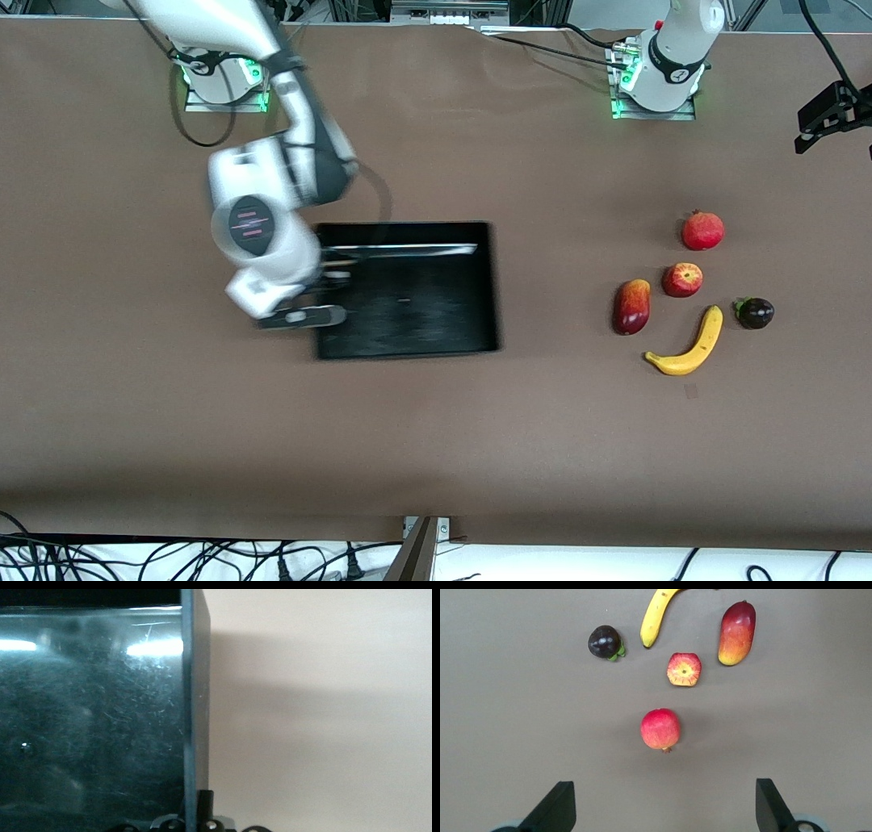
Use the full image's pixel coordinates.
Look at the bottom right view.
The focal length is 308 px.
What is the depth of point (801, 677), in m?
0.620
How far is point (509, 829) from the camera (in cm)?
10.9
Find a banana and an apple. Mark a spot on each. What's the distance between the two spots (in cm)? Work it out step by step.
Banana: pixel (661, 600), depth ≈ 56.6 cm
Apple: pixel (684, 671), depth ≈ 56.3 cm
Offset across the image ≈ 13.7 cm
Depth offset = 56.6 - 56.3 = 0.3 cm
Total distance = √(offset across the image² + depth offset²) = √(13.7² + 0.3²) = 13.7 cm
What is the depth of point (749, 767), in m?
0.645
